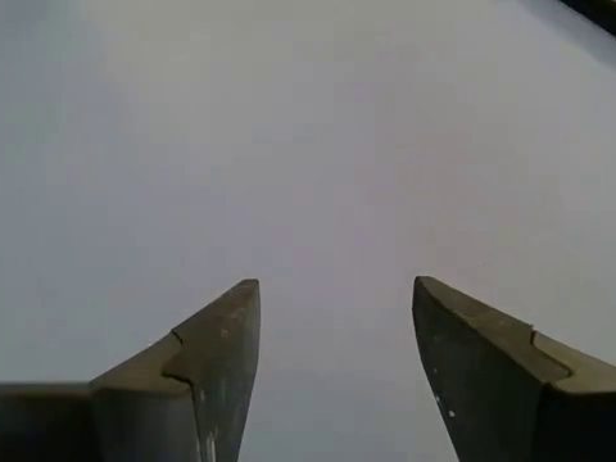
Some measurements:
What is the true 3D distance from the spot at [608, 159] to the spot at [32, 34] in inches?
roughly 16.8 in
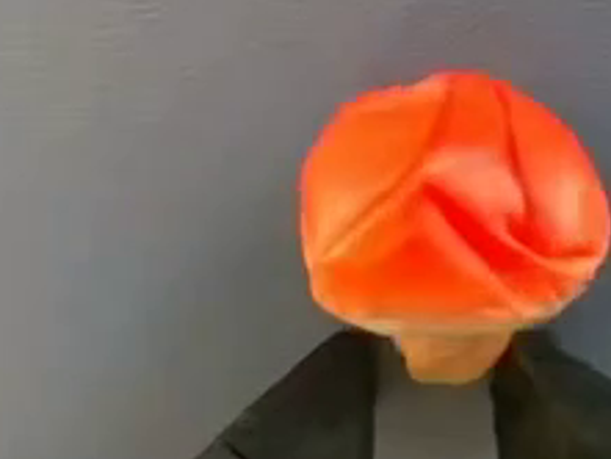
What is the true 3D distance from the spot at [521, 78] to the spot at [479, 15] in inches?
roughly 0.3 in
